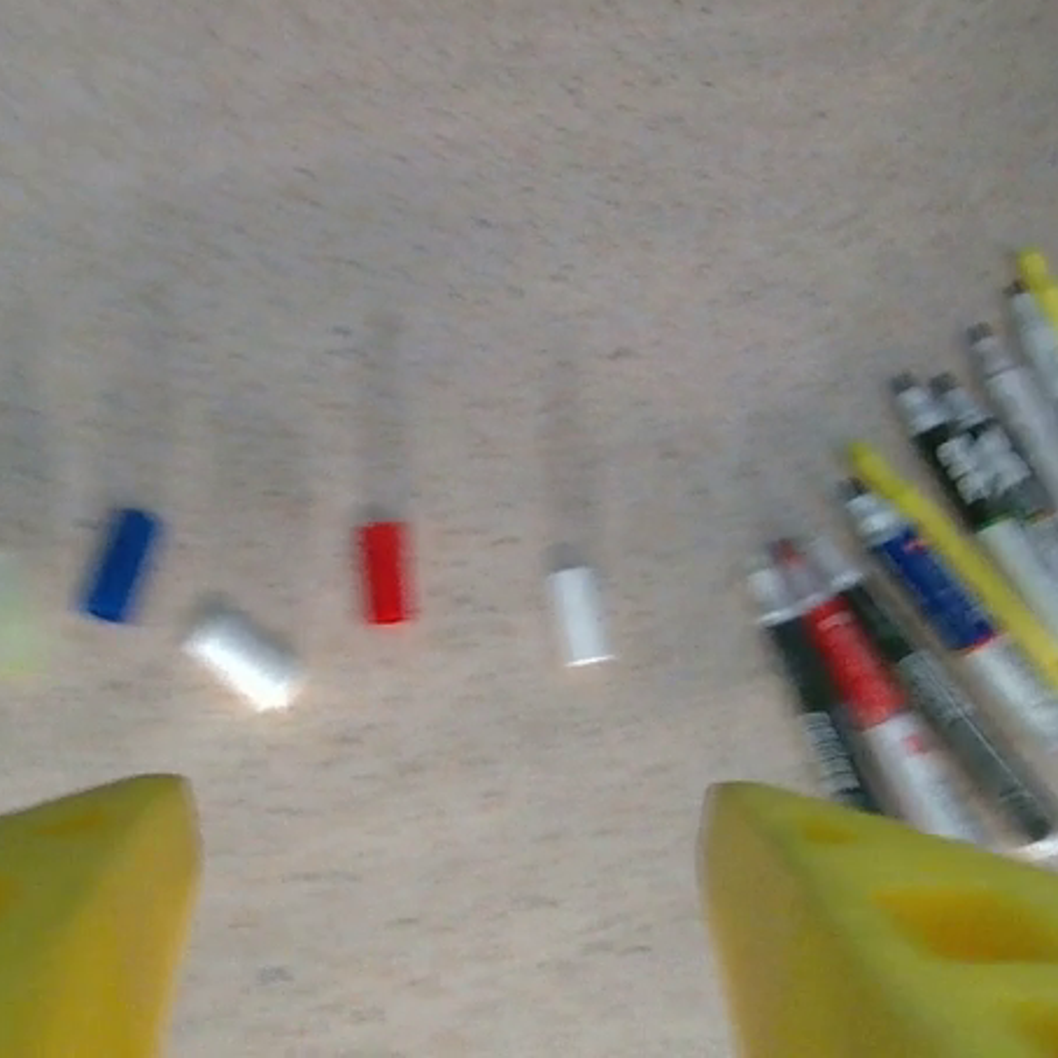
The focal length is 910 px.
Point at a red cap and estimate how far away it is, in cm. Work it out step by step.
Position in the image: (383, 539)
Edges: (382, 522), (388, 622)
Size in the image = √((388 - 382)² + (622 - 522)²) = 100 px
Physical size ≈ 3.2 cm
Distance = focal length · physical size / size in the image = 910 · 3.2 / 100 = 29.1 cm
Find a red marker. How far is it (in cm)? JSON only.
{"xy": [912, 767], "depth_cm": 30.7}
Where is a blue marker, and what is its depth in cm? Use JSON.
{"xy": [1010, 686], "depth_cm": 31.9}
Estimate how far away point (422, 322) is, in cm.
33.5
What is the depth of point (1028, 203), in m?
0.44
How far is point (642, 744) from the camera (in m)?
0.30
